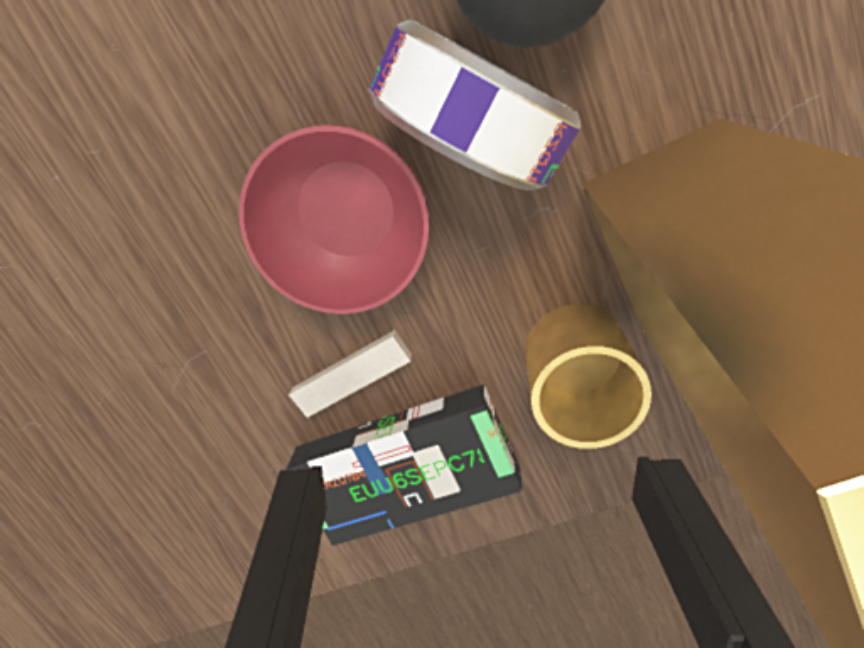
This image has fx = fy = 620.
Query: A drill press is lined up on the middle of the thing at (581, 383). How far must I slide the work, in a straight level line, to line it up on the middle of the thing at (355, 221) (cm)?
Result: 15 cm
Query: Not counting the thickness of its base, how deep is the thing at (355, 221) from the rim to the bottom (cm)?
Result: 3 cm
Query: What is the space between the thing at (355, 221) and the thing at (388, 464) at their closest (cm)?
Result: 8 cm
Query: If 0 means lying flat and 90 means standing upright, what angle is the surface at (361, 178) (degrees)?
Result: 1 deg
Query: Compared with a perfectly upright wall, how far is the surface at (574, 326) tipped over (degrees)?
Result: 1 deg
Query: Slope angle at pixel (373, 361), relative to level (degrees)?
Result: 0 deg
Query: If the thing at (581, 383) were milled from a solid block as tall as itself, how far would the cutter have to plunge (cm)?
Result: 5 cm
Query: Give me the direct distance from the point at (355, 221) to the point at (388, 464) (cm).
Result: 14 cm
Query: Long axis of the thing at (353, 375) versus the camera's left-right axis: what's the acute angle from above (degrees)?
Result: 32 deg
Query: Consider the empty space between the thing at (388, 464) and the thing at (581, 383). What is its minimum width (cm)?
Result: 3 cm
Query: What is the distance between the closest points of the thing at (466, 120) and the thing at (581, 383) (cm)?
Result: 8 cm
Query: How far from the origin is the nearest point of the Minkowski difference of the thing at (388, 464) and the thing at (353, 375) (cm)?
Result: 2 cm
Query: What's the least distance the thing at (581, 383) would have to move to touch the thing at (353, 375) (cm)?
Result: 6 cm
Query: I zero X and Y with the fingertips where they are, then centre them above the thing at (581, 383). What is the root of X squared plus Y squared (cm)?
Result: 9 cm
